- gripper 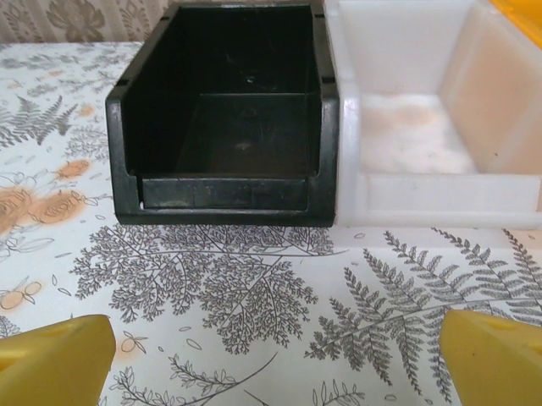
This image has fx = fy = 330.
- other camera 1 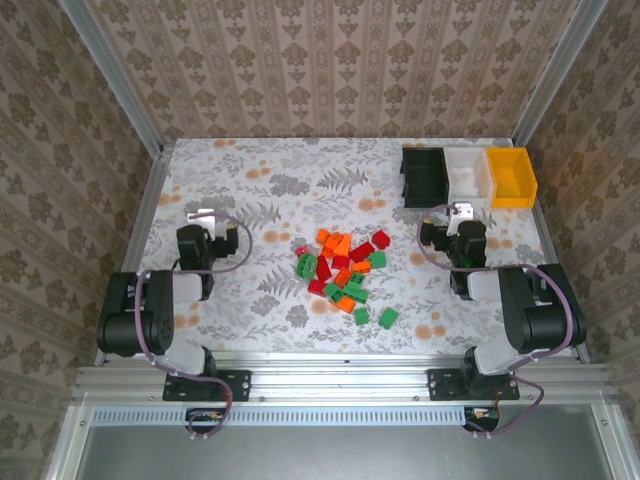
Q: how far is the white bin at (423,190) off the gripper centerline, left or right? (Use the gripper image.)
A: 8.4 cm to the right
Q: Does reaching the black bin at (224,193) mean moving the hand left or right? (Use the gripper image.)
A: left
